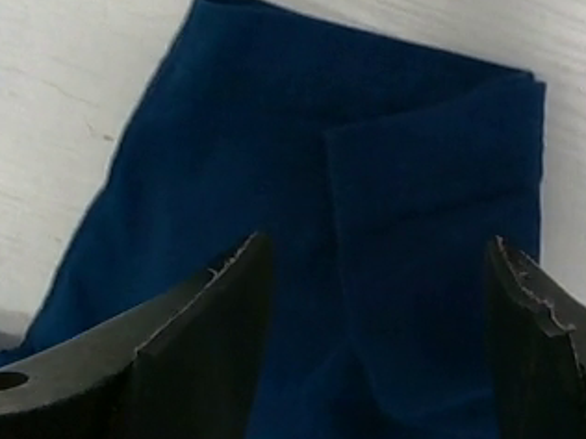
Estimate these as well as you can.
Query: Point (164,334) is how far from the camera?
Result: 9.7 centimetres
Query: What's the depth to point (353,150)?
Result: 17.9 centimetres
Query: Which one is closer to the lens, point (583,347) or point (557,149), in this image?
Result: Point (583,347)
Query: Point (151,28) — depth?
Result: 19.9 centimetres
